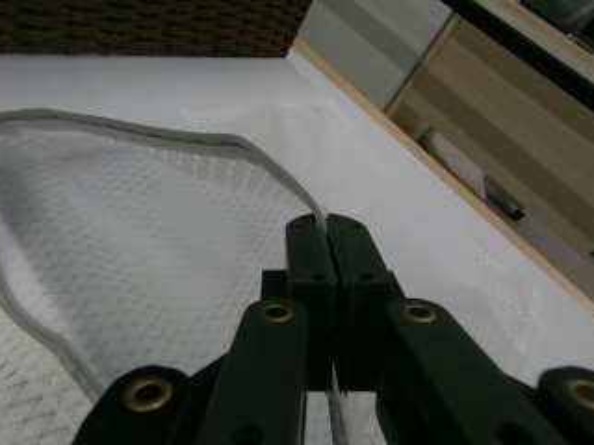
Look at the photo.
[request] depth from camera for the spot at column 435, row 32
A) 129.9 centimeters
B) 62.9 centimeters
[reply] A
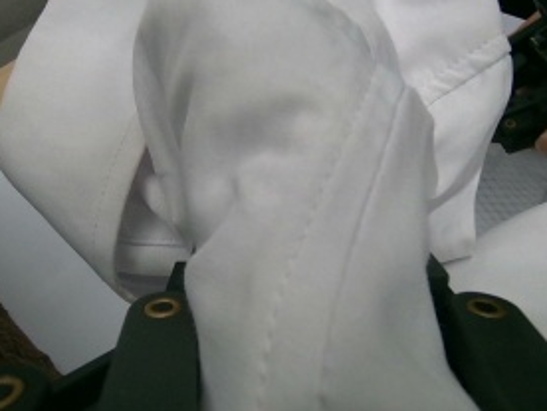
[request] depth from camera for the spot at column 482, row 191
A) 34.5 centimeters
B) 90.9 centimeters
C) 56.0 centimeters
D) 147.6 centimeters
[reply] A
